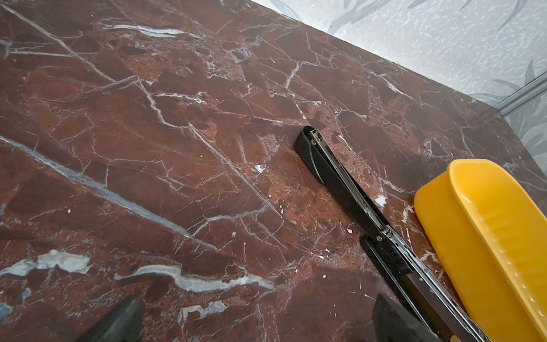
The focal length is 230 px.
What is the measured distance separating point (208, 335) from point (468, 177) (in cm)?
40.4

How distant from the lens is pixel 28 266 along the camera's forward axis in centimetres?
14.5

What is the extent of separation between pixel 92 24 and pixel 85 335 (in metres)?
0.332

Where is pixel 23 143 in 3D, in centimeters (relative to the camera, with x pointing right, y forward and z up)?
(-20.7, 17.8, 2.1)

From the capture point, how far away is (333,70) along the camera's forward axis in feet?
1.467

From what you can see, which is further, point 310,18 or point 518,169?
point 518,169

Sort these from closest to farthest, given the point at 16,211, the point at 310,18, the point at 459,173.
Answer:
the point at 16,211
the point at 459,173
the point at 310,18

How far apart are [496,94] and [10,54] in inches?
41.33

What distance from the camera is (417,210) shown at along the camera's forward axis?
333 millimetres

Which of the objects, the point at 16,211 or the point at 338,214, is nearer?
the point at 16,211

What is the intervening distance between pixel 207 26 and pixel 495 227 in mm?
523

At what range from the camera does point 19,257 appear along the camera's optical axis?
5.70 inches

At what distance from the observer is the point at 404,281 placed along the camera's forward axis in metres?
0.256

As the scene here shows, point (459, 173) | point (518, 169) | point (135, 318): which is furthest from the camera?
point (518, 169)

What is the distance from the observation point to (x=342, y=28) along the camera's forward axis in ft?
1.812

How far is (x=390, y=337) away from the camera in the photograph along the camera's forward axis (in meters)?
0.085

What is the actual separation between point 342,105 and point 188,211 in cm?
30.5

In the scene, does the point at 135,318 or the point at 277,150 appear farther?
the point at 277,150

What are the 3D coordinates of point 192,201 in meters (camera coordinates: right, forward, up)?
(-0.077, 0.215, -0.027)

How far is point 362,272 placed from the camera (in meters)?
0.255

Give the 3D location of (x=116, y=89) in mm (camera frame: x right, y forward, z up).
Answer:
(-168, 238, 81)

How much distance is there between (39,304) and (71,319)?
22 millimetres

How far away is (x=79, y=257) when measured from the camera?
0.521 feet
